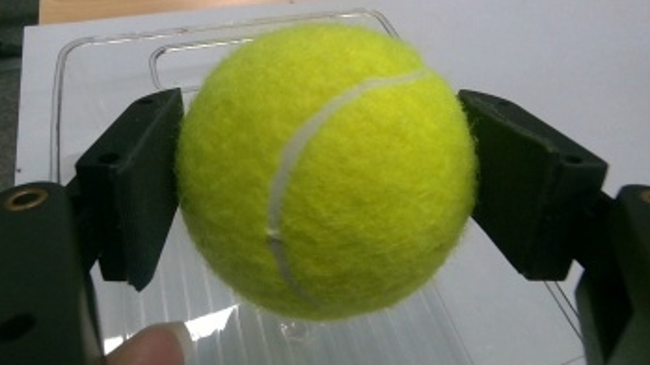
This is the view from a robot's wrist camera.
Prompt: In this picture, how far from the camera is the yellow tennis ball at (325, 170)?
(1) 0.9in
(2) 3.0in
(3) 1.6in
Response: (2) 3.0in

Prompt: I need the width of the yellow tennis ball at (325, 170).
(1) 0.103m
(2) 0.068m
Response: (2) 0.068m

